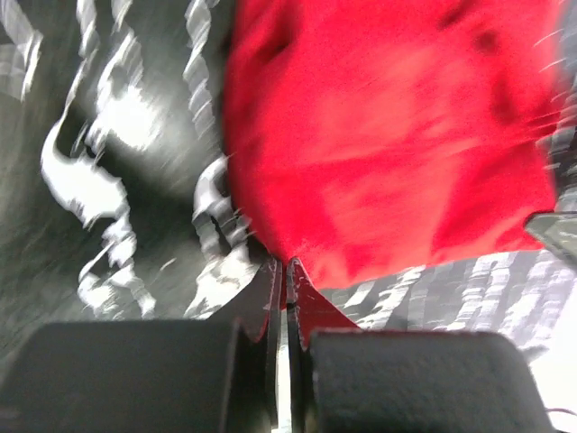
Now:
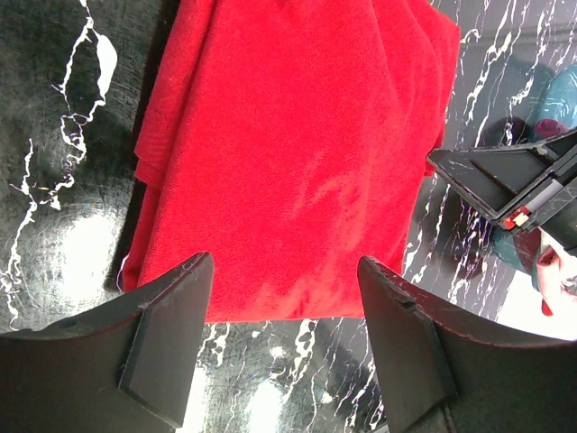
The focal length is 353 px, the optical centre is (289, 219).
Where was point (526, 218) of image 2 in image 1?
out of view
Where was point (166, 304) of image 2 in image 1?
on the gripper
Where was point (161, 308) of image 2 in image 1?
on the gripper
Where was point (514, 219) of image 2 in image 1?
out of view
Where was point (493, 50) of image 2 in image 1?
out of view
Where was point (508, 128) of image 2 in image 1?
out of view
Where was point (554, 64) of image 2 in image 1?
out of view
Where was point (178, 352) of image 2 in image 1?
on the gripper
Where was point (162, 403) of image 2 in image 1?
on the gripper
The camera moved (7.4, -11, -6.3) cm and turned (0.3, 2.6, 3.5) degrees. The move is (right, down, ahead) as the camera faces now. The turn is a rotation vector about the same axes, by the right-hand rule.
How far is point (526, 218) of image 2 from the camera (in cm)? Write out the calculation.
Same point in image 1: out of view, so can't triangulate
Depth ≈ 26.5 cm
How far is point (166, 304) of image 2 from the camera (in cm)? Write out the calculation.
Same point in image 1: it moves with the camera, so can't triangulate
Depth ≈ 9.4 cm
